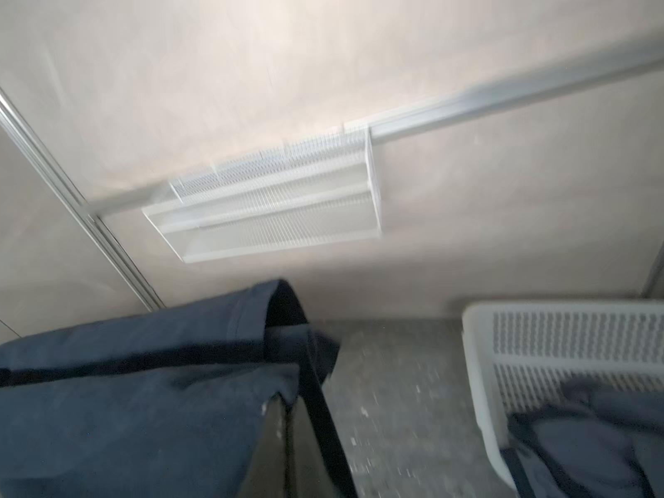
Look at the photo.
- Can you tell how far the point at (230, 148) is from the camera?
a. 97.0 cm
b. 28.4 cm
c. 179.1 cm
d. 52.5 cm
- d. 52.5 cm
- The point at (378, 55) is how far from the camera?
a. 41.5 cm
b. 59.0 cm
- a. 41.5 cm
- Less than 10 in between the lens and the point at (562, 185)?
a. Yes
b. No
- b. No
